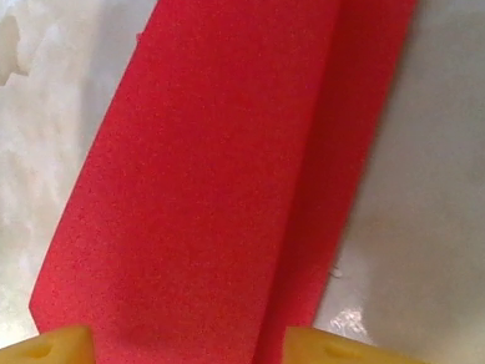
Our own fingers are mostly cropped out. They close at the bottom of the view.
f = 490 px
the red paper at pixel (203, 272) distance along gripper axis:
0.4 in
